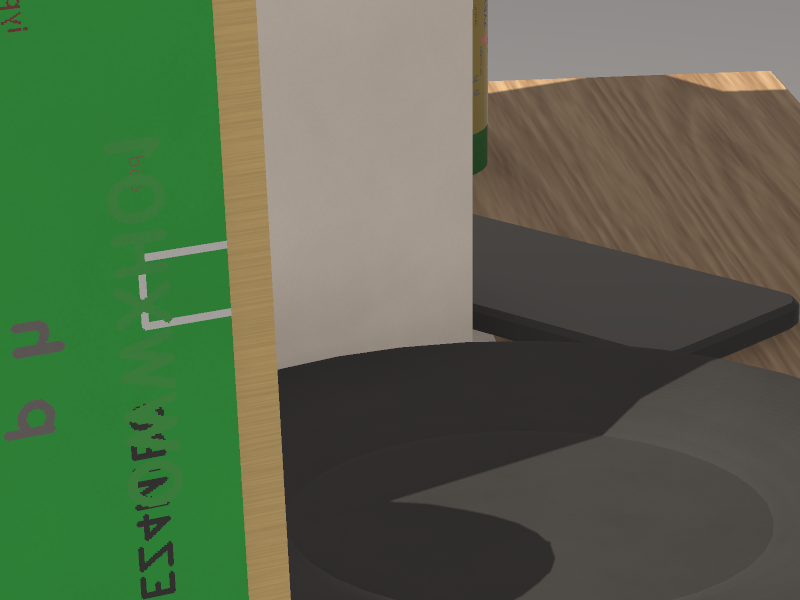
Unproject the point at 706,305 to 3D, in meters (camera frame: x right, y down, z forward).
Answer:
(0.094, 0.002, 1.026)

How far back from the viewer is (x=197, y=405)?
62.9 centimetres

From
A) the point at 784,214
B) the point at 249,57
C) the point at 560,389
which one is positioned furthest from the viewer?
the point at 784,214

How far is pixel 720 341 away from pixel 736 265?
0.320 feet

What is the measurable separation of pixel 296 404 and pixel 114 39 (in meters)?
0.34

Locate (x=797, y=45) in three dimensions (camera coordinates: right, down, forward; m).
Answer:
(0.597, -0.382, 5.051)

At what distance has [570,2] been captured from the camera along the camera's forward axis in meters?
5.32

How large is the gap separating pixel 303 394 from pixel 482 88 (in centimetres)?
27.3

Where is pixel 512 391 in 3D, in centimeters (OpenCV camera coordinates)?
(3.2, 2.6, 95.0)

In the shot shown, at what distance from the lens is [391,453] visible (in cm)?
92.1

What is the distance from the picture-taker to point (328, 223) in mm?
962

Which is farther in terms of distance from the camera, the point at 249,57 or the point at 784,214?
the point at 784,214

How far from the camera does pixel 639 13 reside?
5248 mm

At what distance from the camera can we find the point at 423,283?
99.1 centimetres

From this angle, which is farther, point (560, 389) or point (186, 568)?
point (560, 389)

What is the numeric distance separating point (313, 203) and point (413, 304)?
0.174ft

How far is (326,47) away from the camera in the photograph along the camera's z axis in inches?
37.24

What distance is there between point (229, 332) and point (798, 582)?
23.7 cm

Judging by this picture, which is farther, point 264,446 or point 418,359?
point 418,359

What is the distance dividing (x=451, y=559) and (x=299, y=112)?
0.16 metres

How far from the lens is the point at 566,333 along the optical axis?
1005 millimetres

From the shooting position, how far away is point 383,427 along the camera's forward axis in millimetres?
932

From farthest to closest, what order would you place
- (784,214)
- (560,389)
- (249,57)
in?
(784,214)
(560,389)
(249,57)
